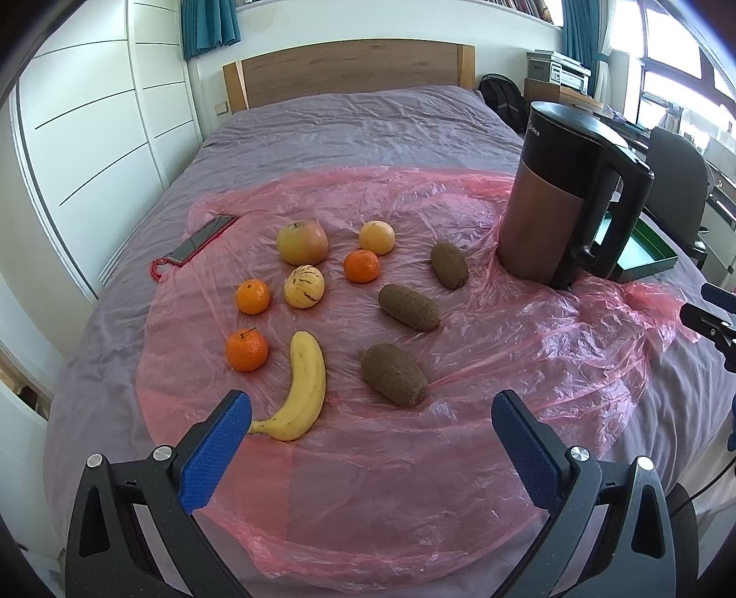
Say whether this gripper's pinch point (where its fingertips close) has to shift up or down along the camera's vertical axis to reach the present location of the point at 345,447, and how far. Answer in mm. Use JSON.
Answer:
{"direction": "down", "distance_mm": 76}

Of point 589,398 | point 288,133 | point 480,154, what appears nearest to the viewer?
point 589,398

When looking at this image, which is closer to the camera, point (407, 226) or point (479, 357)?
point (479, 357)

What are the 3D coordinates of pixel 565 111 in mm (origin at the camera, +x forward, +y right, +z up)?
(201, 225, 228)

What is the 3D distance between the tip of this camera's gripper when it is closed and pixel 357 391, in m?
0.130

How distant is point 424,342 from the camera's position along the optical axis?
0.935ft

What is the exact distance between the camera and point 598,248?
0.230m

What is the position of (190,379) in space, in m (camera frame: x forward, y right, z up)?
(0.262, -0.198, -0.077)

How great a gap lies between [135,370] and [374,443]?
0.321m

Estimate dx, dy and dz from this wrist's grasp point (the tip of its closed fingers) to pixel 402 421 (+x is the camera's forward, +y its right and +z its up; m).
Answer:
(0.092, 0.028, -0.058)

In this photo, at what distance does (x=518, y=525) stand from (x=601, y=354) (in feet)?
0.702

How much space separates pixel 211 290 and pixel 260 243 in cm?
11.4

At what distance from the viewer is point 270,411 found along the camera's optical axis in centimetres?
24.1

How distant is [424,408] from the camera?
9.16 inches

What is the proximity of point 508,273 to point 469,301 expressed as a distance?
106 millimetres

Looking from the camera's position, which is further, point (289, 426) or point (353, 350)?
point (353, 350)

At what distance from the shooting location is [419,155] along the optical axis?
66.3 centimetres

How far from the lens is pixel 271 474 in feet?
0.637

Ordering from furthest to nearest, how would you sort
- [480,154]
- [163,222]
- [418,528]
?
[480,154], [163,222], [418,528]

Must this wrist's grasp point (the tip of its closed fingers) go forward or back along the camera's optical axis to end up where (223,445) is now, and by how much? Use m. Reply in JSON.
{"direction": "back", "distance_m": 0.049}

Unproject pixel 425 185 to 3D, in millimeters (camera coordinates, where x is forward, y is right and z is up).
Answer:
(468, 103, 227)

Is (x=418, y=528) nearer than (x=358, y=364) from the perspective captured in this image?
Yes

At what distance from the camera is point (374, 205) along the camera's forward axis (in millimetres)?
456

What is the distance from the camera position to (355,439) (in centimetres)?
21.3

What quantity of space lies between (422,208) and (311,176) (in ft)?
0.841

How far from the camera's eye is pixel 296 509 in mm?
174

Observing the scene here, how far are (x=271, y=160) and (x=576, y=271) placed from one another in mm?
804
